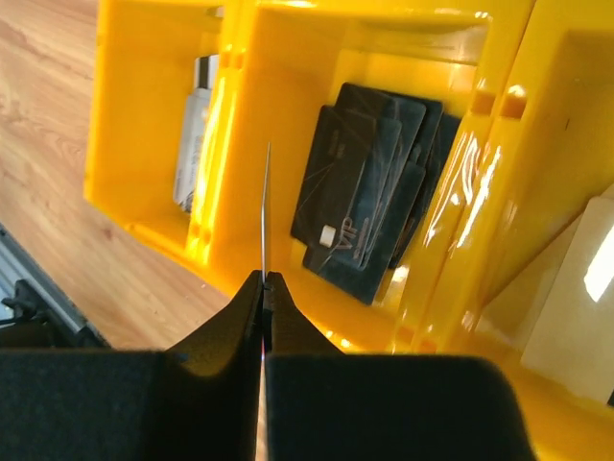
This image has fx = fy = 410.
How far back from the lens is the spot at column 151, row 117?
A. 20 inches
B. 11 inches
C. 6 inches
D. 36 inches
B
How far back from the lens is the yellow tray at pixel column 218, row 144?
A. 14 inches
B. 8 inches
B
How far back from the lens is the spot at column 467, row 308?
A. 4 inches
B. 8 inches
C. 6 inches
C
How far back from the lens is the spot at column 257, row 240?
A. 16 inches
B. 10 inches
B
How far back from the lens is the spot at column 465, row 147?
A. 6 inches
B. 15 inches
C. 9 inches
A
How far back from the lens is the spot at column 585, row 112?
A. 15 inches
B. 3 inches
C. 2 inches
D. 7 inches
D
